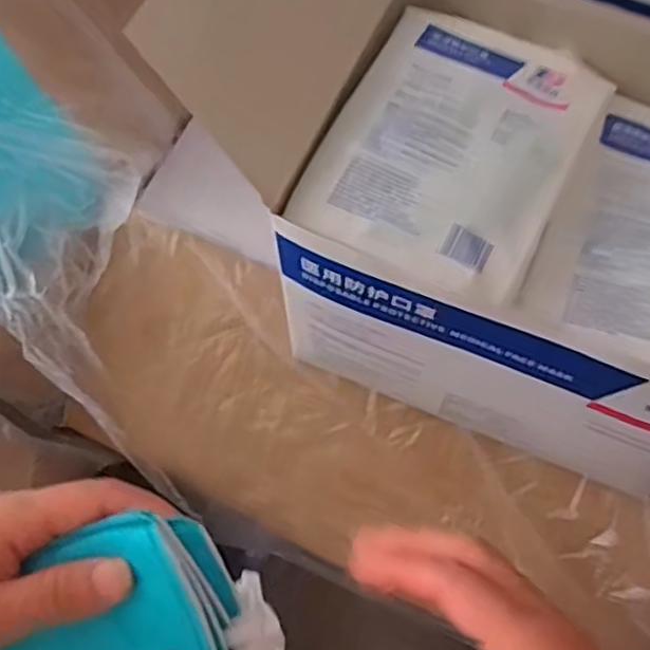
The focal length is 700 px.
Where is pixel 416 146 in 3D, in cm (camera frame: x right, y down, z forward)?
(4.9, -9.4, 37.4)

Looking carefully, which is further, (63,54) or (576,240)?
(63,54)

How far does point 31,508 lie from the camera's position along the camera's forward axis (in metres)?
0.252

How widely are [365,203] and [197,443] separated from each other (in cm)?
28.8

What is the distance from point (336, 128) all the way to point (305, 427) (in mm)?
242

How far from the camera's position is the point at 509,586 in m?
0.255

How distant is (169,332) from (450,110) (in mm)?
282

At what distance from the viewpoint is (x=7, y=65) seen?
0.442 metres

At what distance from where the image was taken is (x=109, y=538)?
0.251 metres

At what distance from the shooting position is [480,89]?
0.394 m

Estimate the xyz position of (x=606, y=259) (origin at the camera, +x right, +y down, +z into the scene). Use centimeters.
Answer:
(15.2, -3.5, 37.8)

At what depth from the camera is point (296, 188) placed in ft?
1.219

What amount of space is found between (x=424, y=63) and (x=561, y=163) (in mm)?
97

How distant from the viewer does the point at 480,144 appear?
1.233 ft

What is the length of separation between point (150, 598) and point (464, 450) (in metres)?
0.309

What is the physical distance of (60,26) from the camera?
46.1cm

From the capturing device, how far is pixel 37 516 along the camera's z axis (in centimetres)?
25.2

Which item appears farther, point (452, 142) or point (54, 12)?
point (54, 12)

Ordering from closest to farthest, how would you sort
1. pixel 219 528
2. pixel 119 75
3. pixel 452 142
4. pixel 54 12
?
pixel 452 142, pixel 54 12, pixel 119 75, pixel 219 528

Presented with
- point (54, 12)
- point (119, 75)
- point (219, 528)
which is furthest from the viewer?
point (219, 528)

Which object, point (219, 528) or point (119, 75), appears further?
point (219, 528)

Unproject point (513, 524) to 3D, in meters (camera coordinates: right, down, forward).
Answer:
(0.138, 0.146, 0.500)
